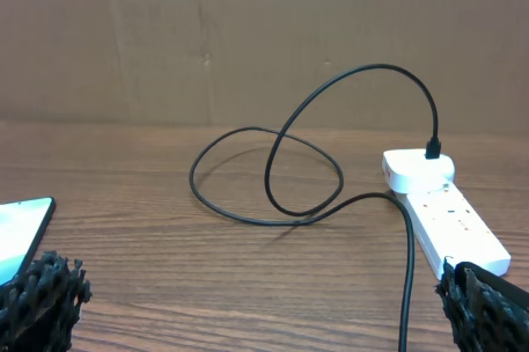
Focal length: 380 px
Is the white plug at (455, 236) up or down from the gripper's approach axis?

down

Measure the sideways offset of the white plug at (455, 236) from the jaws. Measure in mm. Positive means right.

171

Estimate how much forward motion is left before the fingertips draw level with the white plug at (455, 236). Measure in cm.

20.7

